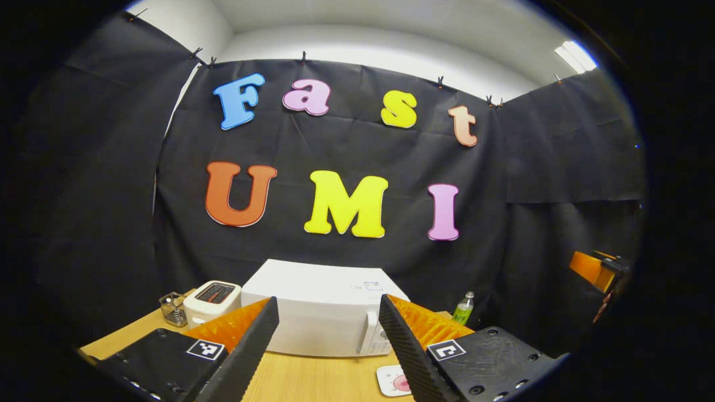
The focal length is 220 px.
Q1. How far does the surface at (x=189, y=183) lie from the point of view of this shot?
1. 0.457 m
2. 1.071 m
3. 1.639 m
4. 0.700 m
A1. 4

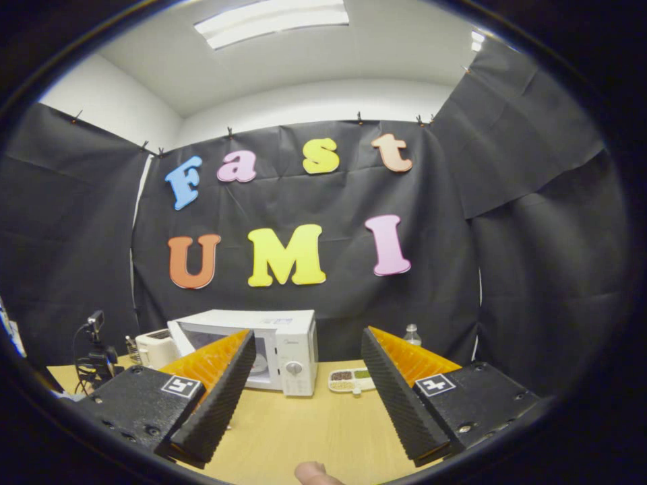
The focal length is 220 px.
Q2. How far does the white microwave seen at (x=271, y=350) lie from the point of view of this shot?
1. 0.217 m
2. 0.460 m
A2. 2

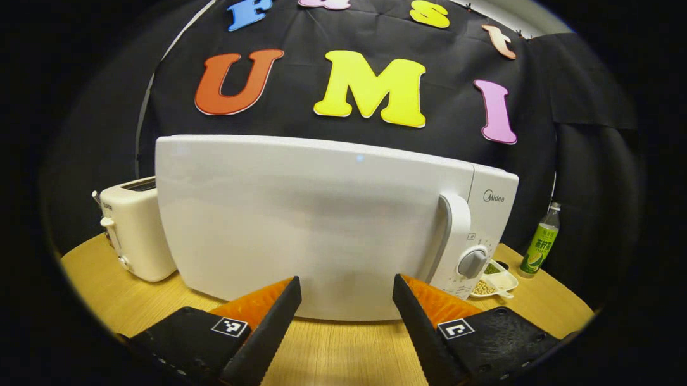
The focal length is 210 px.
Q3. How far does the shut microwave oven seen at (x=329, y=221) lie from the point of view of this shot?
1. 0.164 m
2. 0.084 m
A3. 1

